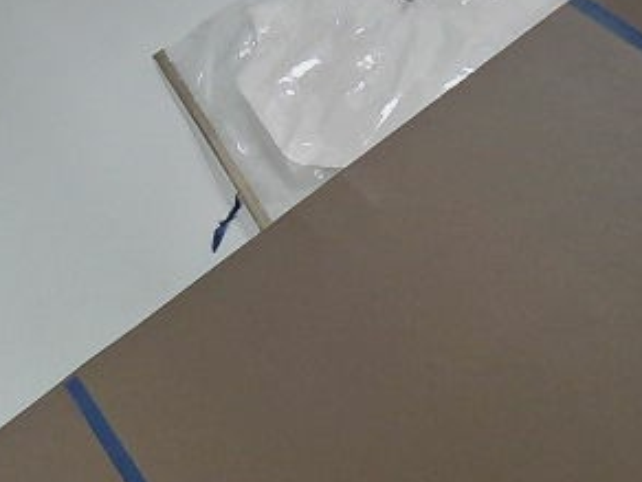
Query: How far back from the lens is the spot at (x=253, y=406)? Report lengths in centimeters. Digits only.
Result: 56.8
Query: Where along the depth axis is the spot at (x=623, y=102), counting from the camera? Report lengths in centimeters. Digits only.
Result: 61.9
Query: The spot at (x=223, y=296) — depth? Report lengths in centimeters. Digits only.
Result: 61.8
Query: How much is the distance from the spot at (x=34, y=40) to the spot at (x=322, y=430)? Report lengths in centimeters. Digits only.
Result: 58.0
